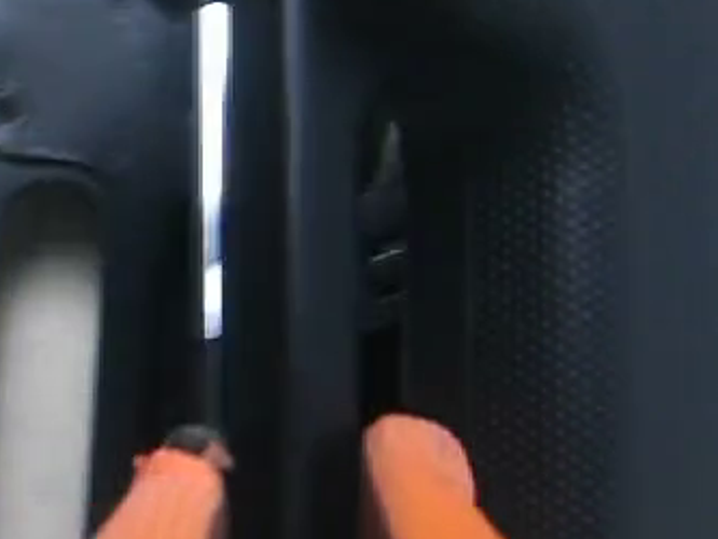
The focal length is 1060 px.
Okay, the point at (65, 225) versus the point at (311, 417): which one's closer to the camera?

the point at (311, 417)

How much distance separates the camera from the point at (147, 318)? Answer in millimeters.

236 millimeters

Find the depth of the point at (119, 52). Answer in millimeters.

239 millimeters

